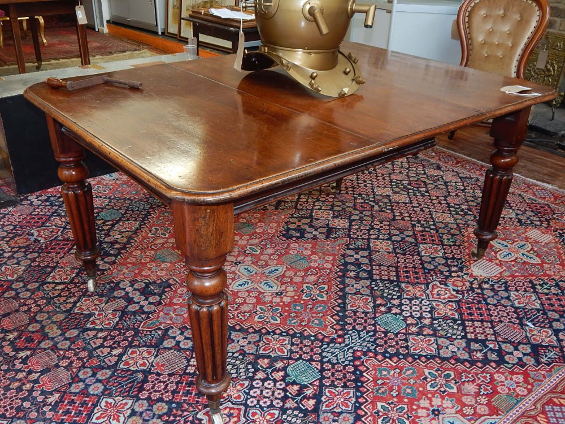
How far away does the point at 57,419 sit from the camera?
1498mm

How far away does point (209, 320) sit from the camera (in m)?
1.36

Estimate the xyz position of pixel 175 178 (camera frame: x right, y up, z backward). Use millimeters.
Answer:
(-234, 73, -1144)

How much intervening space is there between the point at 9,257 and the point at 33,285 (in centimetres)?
26

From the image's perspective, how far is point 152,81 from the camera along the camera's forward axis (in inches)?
72.3

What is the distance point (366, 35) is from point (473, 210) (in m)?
2.10

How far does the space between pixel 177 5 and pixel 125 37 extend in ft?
4.06

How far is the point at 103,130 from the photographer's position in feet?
4.50

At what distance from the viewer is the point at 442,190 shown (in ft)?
9.70

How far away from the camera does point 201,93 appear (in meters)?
1.74

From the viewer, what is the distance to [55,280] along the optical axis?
2.09 meters

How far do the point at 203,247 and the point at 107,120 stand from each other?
504 mm

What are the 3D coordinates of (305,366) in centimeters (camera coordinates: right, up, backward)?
(8, -50, -170)

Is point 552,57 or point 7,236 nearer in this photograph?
point 7,236

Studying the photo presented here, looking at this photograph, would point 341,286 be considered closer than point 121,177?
Yes

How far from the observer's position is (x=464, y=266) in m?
2.27

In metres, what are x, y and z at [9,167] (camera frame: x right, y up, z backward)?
(-1.40, 0.23, -2.66)

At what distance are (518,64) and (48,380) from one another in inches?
120

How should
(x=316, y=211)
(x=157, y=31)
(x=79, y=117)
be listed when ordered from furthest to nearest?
(x=157, y=31)
(x=316, y=211)
(x=79, y=117)

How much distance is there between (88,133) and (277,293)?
100 cm

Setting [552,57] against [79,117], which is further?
[552,57]

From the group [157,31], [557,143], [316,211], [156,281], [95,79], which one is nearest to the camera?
[95,79]

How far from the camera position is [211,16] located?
3.62m
